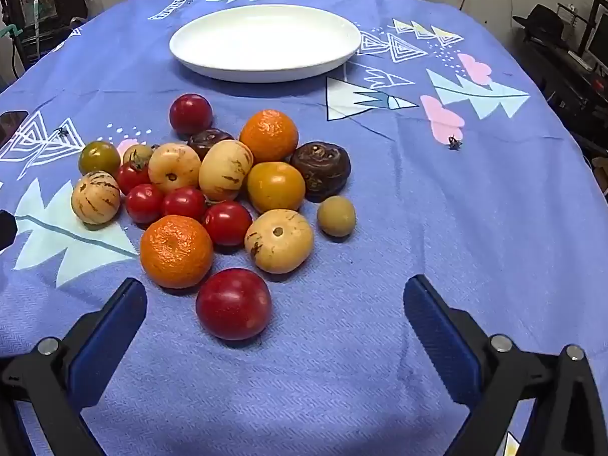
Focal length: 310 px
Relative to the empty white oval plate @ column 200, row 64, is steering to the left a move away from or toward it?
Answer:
toward
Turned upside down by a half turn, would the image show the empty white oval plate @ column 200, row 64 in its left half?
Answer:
no
